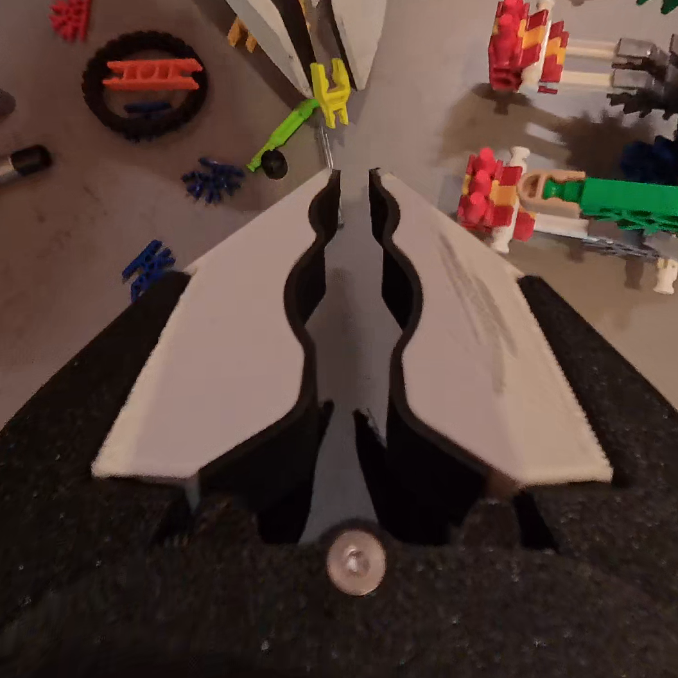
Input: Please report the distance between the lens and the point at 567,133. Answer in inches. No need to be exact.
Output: approx. 7 in
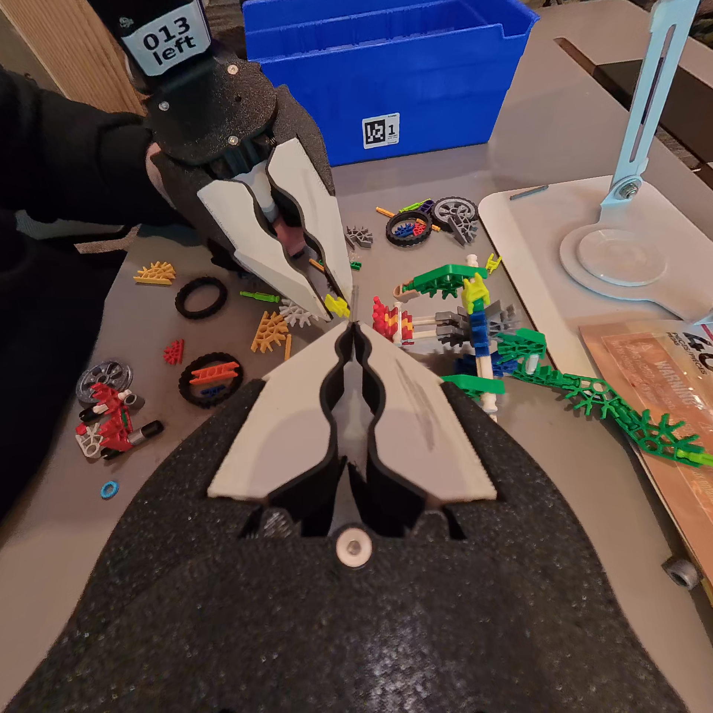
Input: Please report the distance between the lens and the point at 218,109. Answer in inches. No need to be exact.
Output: approx. 7 in
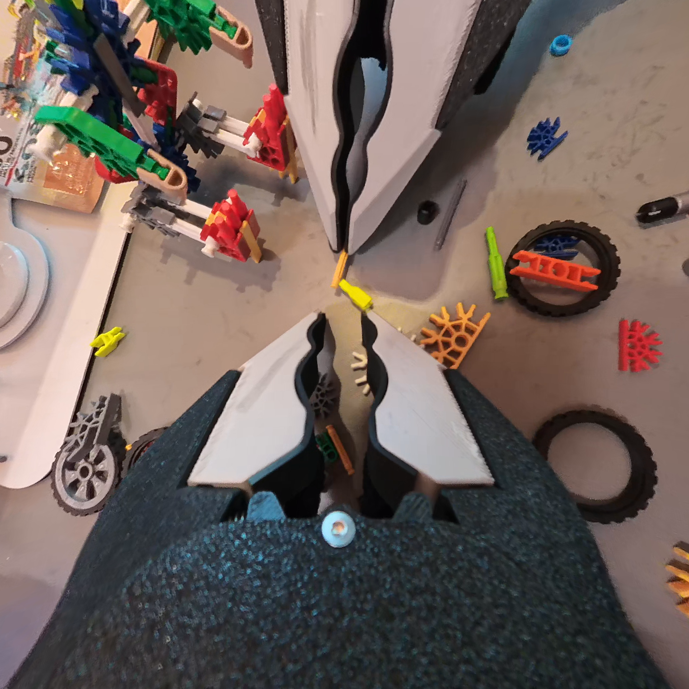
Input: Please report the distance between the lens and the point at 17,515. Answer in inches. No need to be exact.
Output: approx. 7 in
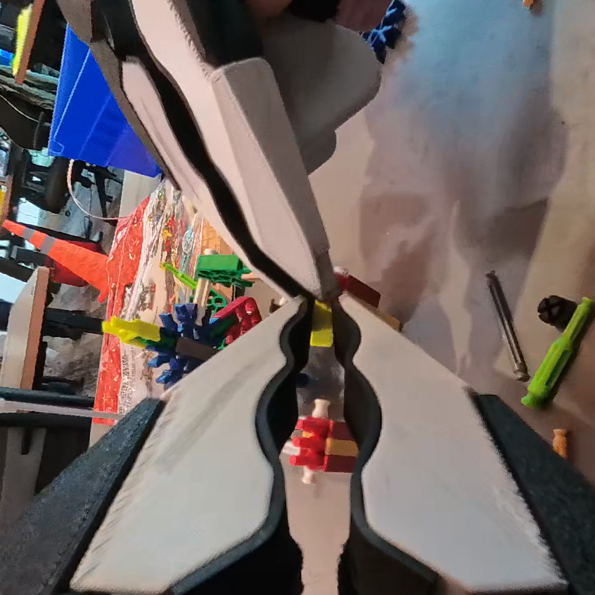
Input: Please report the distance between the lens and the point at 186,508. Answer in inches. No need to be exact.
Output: approx. 3 in
